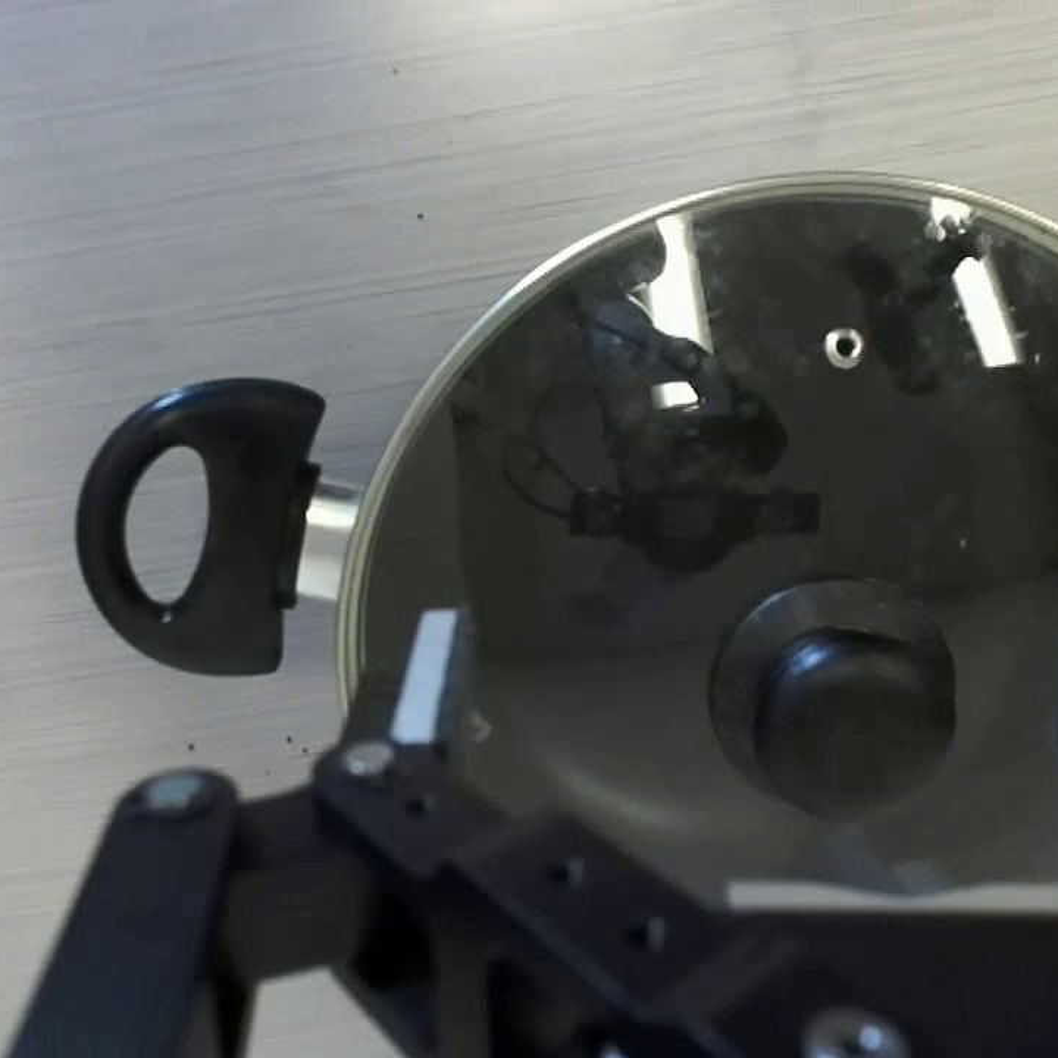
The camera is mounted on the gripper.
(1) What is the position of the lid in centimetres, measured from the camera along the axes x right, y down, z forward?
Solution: (6.5, -1.3, 28.1)
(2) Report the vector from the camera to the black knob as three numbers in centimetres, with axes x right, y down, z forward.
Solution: (7.1, 4.4, 25.5)
